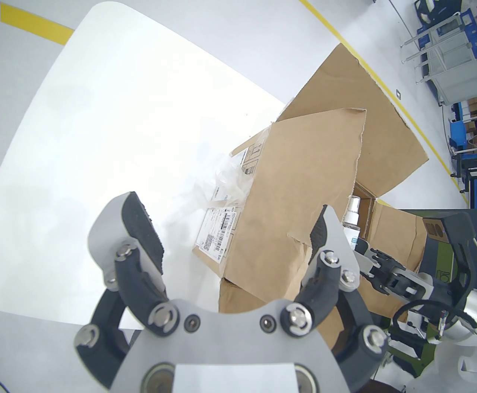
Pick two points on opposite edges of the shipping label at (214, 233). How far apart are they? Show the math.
Actual size: about 8.1 cm
Endpoints: (207, 254), (224, 208)
Size in the image = sqrt((224 - 207)^2 + (254 - 208)^2) = 49 px
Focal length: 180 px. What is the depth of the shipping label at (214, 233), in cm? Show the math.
Depth = focal length * actual size / size in the image = 180 * 8.1 / 49 = 29.8 cm
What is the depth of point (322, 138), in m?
0.207
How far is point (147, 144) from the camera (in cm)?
33.4
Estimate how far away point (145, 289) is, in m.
0.069
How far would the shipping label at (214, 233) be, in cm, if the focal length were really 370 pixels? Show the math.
Depth = focal length * actual size / size in the image = 370 * 8.1 / 49 = 61.2 cm
